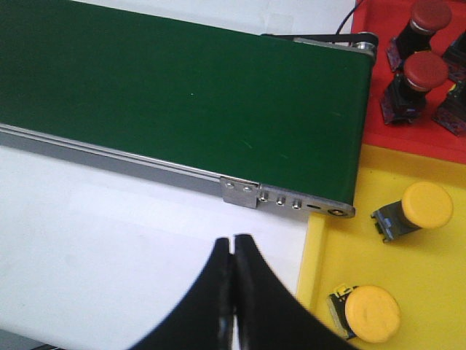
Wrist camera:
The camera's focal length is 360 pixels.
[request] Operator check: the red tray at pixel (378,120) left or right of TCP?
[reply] Right, I think.
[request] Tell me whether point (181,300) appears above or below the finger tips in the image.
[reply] In the image, point (181,300) is below the finger tips.
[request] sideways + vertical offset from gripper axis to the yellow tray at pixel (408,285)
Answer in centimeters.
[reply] The gripper should go 15.7 centimeters right and 14.5 centimeters down.
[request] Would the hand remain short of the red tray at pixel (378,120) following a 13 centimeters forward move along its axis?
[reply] yes
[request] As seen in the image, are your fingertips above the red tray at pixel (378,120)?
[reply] No.
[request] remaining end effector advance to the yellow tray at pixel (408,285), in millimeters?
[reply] Something like 173 millimeters.
